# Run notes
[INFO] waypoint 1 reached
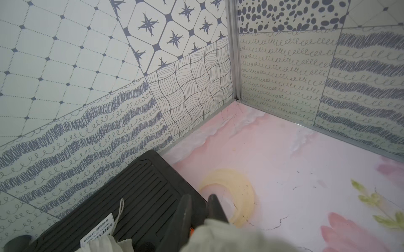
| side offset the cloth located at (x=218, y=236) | 0.8 centimetres to the right |
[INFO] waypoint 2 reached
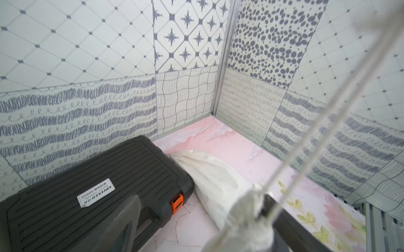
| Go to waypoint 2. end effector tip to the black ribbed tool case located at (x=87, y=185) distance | 39.4 centimetres |
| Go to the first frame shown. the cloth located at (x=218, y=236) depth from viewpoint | 6.3 centimetres |
